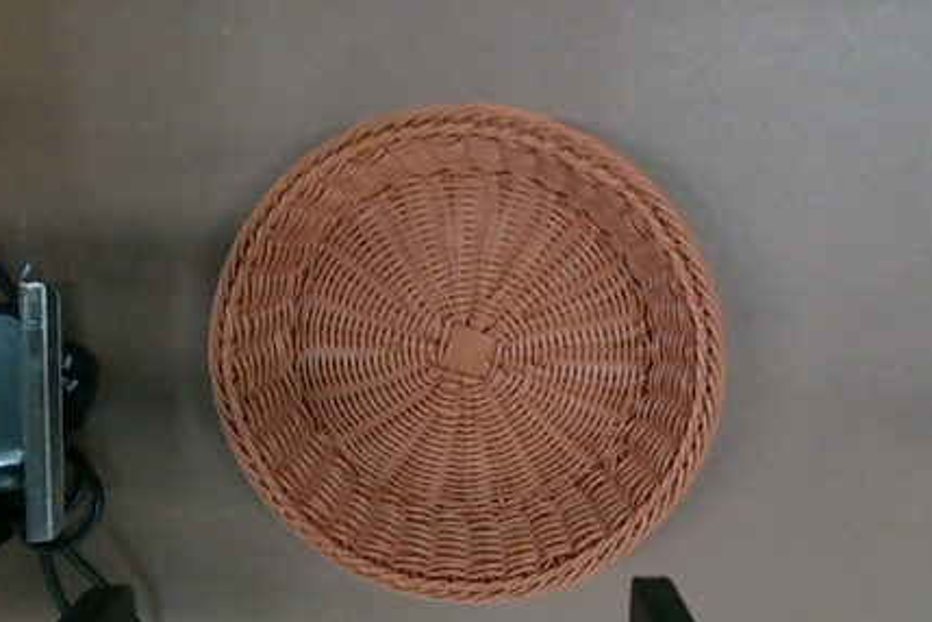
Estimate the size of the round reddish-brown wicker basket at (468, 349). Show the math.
Actual size ≈ 28.9 cm
Opposite edges: (211, 352), (724, 352)
Size in the image = 724 - 211 = 513 px
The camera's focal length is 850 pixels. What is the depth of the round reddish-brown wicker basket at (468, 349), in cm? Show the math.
Distance from the camera = focal length · actual size / size in the image = 850 · 28.9 / 513 = 47.9 cm
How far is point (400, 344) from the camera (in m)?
0.520
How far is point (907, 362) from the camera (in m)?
0.520
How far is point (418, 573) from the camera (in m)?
0.514
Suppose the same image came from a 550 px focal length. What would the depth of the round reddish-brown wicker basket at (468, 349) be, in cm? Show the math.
Distance from the camera = focal length · actual size / size in the image = 550 · 28.9 / 513 = 31.0 cm
